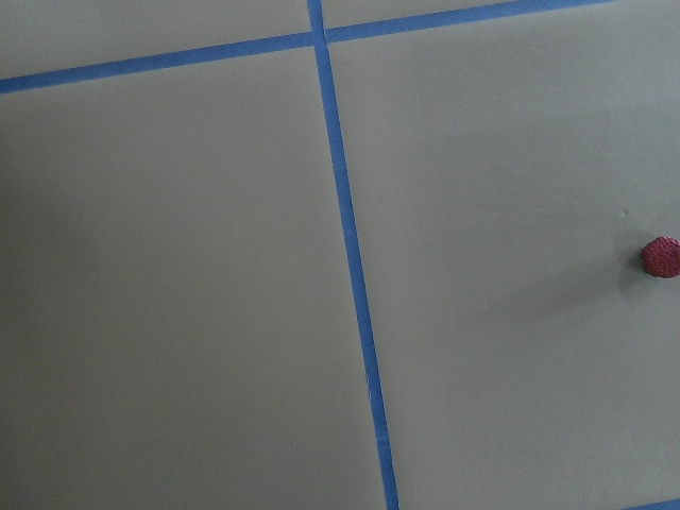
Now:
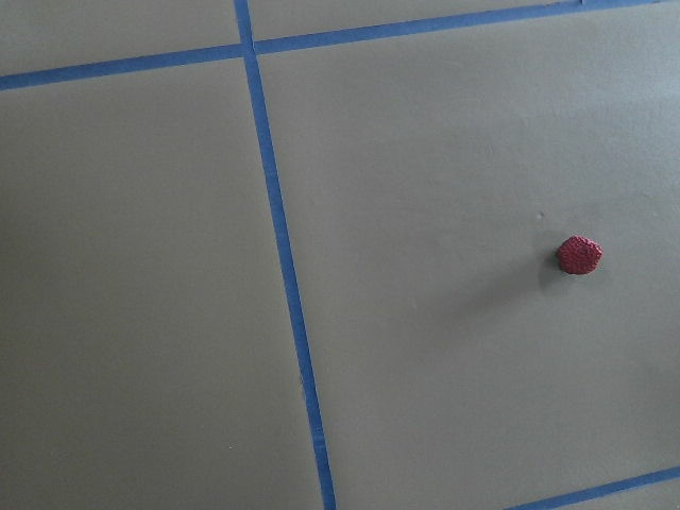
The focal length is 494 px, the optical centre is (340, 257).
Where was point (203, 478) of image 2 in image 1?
[267, 474]
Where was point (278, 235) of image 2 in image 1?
[346, 231]
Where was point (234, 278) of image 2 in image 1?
[300, 275]
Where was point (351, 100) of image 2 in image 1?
[424, 90]
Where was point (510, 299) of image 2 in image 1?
[588, 301]
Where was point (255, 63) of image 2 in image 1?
[326, 52]
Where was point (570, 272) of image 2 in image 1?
[655, 275]
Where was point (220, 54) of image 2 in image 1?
[290, 43]
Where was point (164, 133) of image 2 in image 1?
[232, 125]
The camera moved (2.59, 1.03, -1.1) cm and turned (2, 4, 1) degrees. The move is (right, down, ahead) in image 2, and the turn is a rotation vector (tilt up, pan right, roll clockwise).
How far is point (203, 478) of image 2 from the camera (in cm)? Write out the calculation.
Match in image 1: (267, 474)
Lens distortion: small
With the camera's turn undone = (267, 474) rotated by (-2, -4, -1) degrees = (234, 499)
Shift in x = 234 - 203 = 31 px
Pixels from centre = 234 - 340 = -106 px
Depth = (focal length * move right - pixels from centre * move ahead) / shift = (494 * 2.59 - (-106) * (-1.1)) / 31 = (1279.46 - 116.6) / 31 = 1162.86 / 31 = 37.5 cm
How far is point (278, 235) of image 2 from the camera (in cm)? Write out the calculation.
Match in image 1: (346, 231)
Lens distortion: small
With the camera's turn undone = (346, 231) rotated by (-2, -4, -1) degrees = (311, 248)
Shift in x = 311 - 278 = 33 px
Pixels from centre = 311 - 340 = -29 px
Depth = (focal length * move right - pixels from centre * move ahead) / shift = (494 * 2.59 - (-29) * (-1.1)) / 33 = (1279.46 - 31.9) / 33 = 1247.56 / 33 = 37.8 cm
